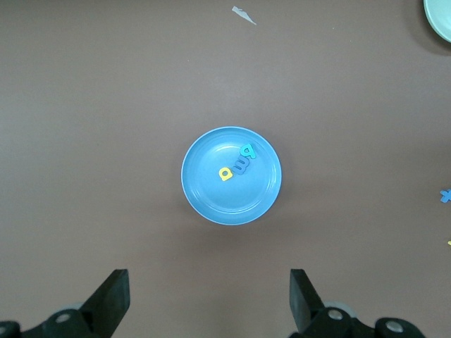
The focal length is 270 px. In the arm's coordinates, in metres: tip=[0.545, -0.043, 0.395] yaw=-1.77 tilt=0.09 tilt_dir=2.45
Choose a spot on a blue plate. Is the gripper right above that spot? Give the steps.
Blue plate: at (230, 167)
Spot straight below the gripper: (230, 170)
Error right in the image ≈ 0.001 m
Error up in the image ≈ 0.006 m
Image right, in the arm's axes = (cos(yaw), sin(yaw)) = (cos(-1.77), sin(-1.77)) = (-0.198, -0.980)
Image up, in the arm's axes = (-sin(yaw), cos(yaw)) = (0.980, -0.198)
Move = error right * image right + error up * image up = 0.001 * (-0.198, -0.980) + 0.006 * (0.980, -0.198) = (0.006, -0.002) m
Target = tip + move = (0.545, -0.043) + (0.006, -0.002) = (0.551, -0.045) m
Length of the move = sqrt(0.006^2 + (-0.002)^2) = 0.006 m
Lined up (within 0.02 m)? 0.006 < 0.02, so yes
